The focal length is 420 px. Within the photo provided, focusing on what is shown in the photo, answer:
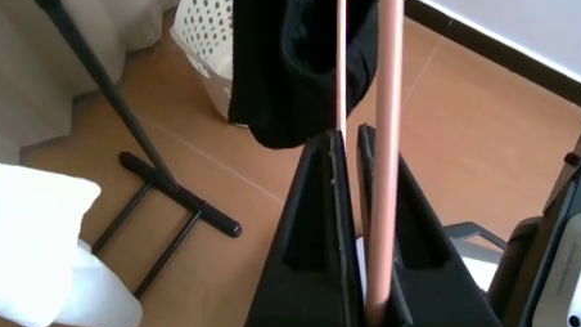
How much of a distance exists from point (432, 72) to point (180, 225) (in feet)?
3.09

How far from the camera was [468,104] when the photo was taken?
4.359 feet

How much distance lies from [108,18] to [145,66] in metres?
0.26

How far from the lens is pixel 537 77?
1.31 m

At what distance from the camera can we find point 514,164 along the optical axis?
1244 millimetres

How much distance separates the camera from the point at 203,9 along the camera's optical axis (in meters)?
1.17

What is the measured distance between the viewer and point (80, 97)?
4.360ft

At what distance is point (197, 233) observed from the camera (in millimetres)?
1169

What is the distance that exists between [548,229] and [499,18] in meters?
1.17

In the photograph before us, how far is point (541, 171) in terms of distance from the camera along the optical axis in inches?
48.44

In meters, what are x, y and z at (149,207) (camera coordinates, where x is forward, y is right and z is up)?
(1.188, -0.389, -0.124)

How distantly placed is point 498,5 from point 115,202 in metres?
1.27

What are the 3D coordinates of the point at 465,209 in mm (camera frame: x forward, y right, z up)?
(1191, 518, -134)

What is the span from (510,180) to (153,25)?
47.70 inches

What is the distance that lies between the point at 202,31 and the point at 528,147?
41.54 inches

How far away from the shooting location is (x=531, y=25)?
3.965ft

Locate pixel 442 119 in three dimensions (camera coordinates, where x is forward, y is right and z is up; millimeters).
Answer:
(1311, 493, 143)

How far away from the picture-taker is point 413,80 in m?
1.37
